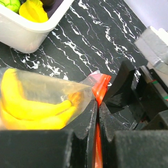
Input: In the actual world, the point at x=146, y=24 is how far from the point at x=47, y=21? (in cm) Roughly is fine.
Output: 56 cm
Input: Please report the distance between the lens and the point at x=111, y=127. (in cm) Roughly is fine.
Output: 8 cm
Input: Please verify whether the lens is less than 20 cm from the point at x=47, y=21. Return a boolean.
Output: false
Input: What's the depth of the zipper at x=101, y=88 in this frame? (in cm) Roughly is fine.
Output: 15 cm
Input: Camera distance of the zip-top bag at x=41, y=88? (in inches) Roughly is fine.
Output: 13 in
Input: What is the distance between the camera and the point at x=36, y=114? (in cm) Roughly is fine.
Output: 25 cm
